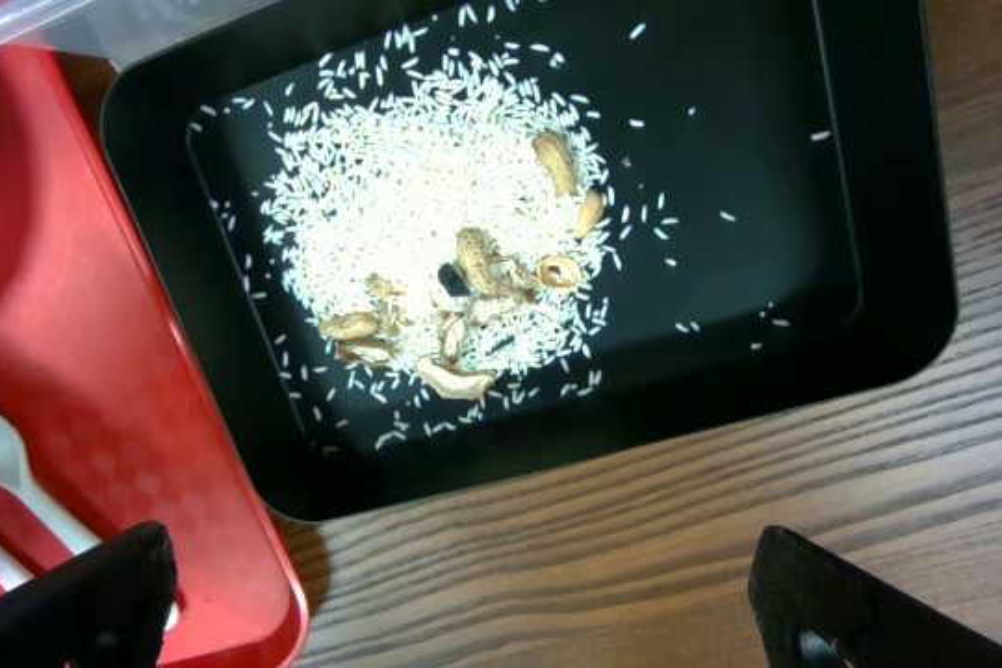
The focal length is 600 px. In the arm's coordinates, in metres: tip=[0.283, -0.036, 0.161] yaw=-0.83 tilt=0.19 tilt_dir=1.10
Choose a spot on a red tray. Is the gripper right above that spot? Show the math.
Red tray: pixel (52, 344)
Spot straight below the gripper: (490, 320)
Offset right in the picture ≈ -0.206 m
Offset up in the picture ≈ -0.019 m
Picture right, in the arm's axes = (cos(yaw), sin(yaw)) = (cos(-0.83), sin(-0.83)) = (0.675, -0.738)
Picture up, in the arm's axes = (-sin(yaw), cos(yaw)) = (0.738, 0.675)
Move = offset right · picture right + offset up · picture up = -0.206 · (0.675, -0.738) + (-0.019) · (0.738, 0.675) = (-0.153, 0.139) m
Target = tip + move = (0.283, -0.036) + (-0.153, 0.139) = (0.130, 0.103) m
Length of the move = √((-0.153)² + 0.139²) = 0.207 m
Lined up (within 0.02 m)? 0.207 ≥ 0.02, so no
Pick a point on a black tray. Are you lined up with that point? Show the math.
Black tray: pixel (828, 260)
Spot straight below the gripper: (490, 320)
Offset right in the picture ≈ 0.134 m
Offset up in the picture ≈ 0.028 m
Picture right, in the arm's axes = (cos(yaw), sin(yaw)) = (cos(-0.83), sin(-0.83)) = (0.675, -0.738)
Picture up, in the arm's axes = (-sin(yaw), cos(yaw)) = (0.738, 0.675)
Move = offset right · picture right + offset up · picture up = 0.134 · (0.675, -0.738) + 0.028 · (0.738, 0.675) = (0.111, -0.080) m
Target = tip + move = (0.283, -0.036) + (0.111, -0.080) = (0.394, -0.116) m
Length of the move = √(0.111² + (-0.080)²) = 0.137 m
Lined up (within 0.02 m)? 0.137 ≥ 0.02, so no
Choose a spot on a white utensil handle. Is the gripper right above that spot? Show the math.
White utensil handle: pixel (4, 566)
Spot straight below the gripper: (490, 320)
Offset right in the picture ≈ -0.255 m
Offset up in the picture ≈ -0.142 m
Picture right, in the arm's axes = (cos(yaw), sin(yaw)) = (cos(-0.83), sin(-0.83)) = (0.675, -0.738)
Picture up, in the arm's axes = (-sin(yaw), cos(yaw)) = (0.738, 0.675)
Move = offset right · picture right + offset up · picture up = -0.255 · (0.675, -0.738) + (-0.142) · (0.738, 0.675) = (-0.277, 0.092) m
Target = tip + move = (0.283, -0.036) + (-0.277, 0.092) = (0.006, 0.056) m
Length of the move = √((-0.277)² + 0.092²) = 0.292 m
Lined up (within 0.02 m)? 0.292 ≥ 0.02, so no
